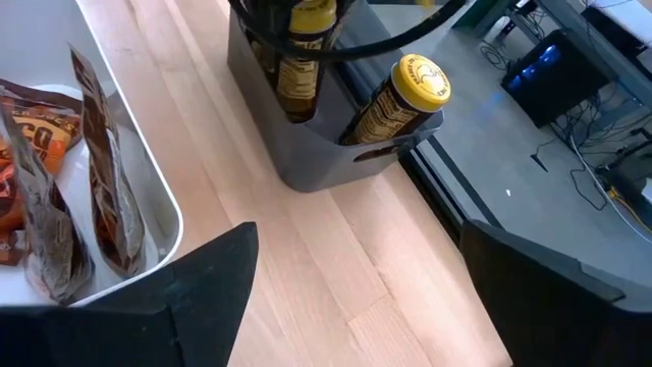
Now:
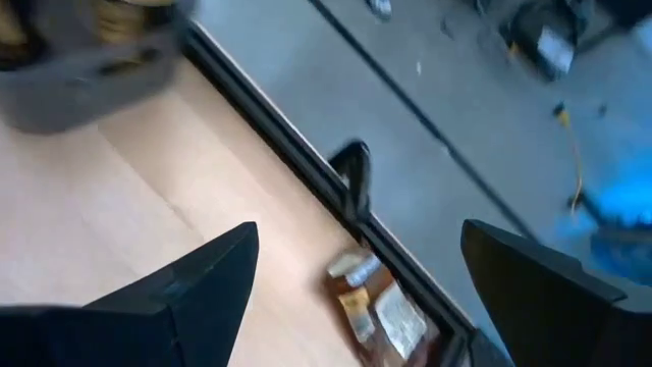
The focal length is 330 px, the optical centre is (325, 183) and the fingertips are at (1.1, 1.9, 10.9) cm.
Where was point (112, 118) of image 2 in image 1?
[338, 187]
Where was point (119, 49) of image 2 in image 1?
[382, 143]
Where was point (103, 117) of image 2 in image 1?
[335, 186]
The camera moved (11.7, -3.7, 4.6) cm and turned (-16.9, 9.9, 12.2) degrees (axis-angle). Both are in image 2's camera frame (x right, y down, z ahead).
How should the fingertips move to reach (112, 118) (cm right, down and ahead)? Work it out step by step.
In image 1: (338, 187)
Lens distortion: small
Without the rotation = (338, 187) rotated by (16.9, -9.9, -12.2) degrees = (270, 90)
Disparity in x = 270 − 112 = 158 px
Pixels from centre = 270 − 325 = -55 px
Depth = (focal length × move right − pixels from centre × move ahead) ÷ disparity = (330 × 11.7 − (-55) × 4.6) ÷ 158 = (3861 − (-253)) ÷ 158 = 4114 ÷ 158 = 26.0 cm
Right of the camera ≈ -17.0 cm
Down from the camera ≈ -5.1 cm
Offset = (right, down, depth) − fingertips = (-17.0, -5.1, 26.0) − (1.1, 1.9, 10.9) = (-18.1, -7.0, 15.1) cm
Is that point where the fingertips would close? no
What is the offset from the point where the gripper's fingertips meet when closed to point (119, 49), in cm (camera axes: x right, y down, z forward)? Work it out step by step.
In image 1: (382, 143)
Lens distortion: small
Without the rotation = (382, 143) rotated by (16.9, -9.9, -12.2) degrees = (306, 33)
Disparity in x = 306 − 119 = 187 px
Pixels from centre = 306 − 325 = -19 px
Depth = (focal length × move right − pixels from centre × move ahead) ÷ disparity = (330 × 11.7 − (-19) × 4.6) ÷ 187 = (3861 − (-87.4)) ÷ 187 = 3948.4 ÷ 187 = 21.1 cm
Right of the camera ≈ -13.3 cm
Down from the camera ≈ -8.7 cm
Offset = (right, down, depth) − fingertips = (-13.3, -8.7, 21.1) − (1.1, 1.9, 10.9) = (-14.4, -10.6, 10.2) cm
Is that point where the fingertips would close? no
